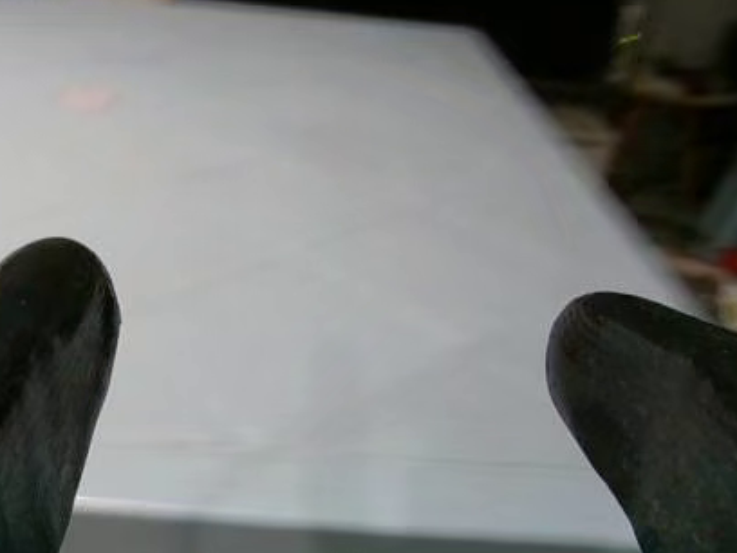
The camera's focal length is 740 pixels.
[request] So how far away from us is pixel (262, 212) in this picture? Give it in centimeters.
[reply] 46.0 centimeters
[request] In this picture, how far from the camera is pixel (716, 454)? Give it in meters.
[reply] 0.075 meters
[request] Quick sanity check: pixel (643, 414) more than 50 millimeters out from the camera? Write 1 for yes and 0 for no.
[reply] 1
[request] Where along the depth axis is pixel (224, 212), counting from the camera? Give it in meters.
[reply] 0.454 meters
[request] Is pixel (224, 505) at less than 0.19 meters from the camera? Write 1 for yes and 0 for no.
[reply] 0
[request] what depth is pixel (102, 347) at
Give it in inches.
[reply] 3.6 inches
